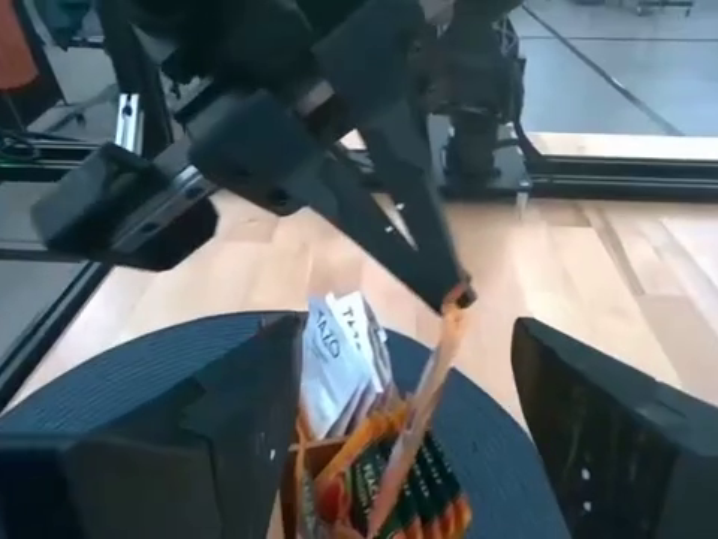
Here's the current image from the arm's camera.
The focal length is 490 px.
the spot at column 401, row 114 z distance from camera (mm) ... 131
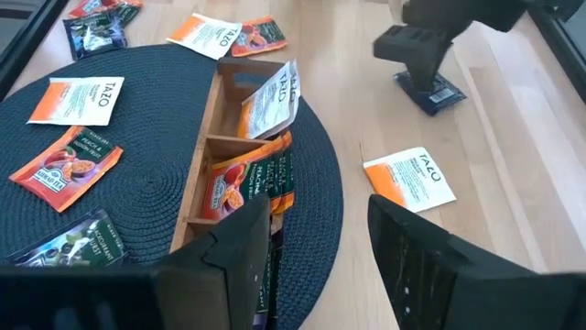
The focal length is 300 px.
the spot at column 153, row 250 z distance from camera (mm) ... 258
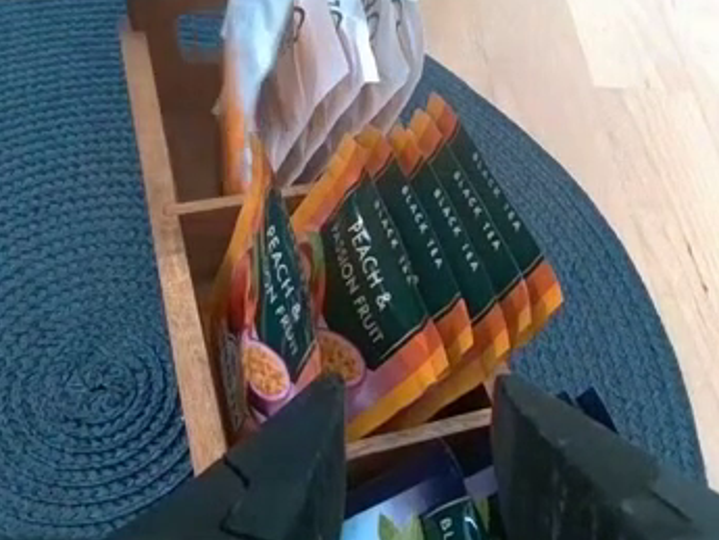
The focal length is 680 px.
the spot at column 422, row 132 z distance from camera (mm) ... 180
